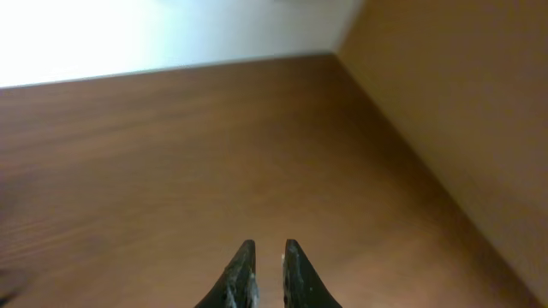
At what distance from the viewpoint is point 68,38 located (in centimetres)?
37.2

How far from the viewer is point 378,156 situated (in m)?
0.53

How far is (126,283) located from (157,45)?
0.35m

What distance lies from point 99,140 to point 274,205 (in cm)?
26.3

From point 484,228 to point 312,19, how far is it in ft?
1.68

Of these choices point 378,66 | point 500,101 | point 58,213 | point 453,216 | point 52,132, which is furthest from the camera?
point 378,66

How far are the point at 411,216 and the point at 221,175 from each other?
32.8 cm

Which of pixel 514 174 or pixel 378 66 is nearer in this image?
pixel 514 174

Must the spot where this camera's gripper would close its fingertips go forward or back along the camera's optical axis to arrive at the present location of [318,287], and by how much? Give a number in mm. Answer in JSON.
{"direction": "back", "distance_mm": 32}

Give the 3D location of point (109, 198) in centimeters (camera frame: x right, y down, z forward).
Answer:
(-20.3, 5.7, 34.6)

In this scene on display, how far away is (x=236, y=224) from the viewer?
1.234ft

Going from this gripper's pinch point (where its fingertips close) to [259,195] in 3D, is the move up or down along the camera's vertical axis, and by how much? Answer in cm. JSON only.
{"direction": "down", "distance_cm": 2.7}

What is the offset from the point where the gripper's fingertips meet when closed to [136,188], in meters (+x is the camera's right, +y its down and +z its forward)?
(-0.177, 0.012, 0.269)

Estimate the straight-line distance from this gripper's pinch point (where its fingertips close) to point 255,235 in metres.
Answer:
0.29

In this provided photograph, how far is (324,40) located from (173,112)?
0.39m

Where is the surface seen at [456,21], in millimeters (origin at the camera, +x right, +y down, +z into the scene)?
(302, -215, 449)

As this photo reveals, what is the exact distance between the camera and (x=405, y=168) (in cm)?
53.5

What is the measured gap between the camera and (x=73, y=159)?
360 mm

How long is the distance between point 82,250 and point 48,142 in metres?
0.16

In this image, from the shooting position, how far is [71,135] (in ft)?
1.24

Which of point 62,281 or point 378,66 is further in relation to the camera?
point 378,66

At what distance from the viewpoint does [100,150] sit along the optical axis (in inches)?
14.90

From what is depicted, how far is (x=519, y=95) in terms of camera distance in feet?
1.33

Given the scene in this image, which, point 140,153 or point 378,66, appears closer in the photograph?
point 140,153

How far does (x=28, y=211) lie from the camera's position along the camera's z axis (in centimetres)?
31.4

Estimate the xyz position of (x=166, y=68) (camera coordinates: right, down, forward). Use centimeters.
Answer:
(-18.6, -15.1, 49.1)

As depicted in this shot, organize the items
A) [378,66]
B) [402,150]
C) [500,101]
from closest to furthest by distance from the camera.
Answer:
[500,101] < [402,150] < [378,66]
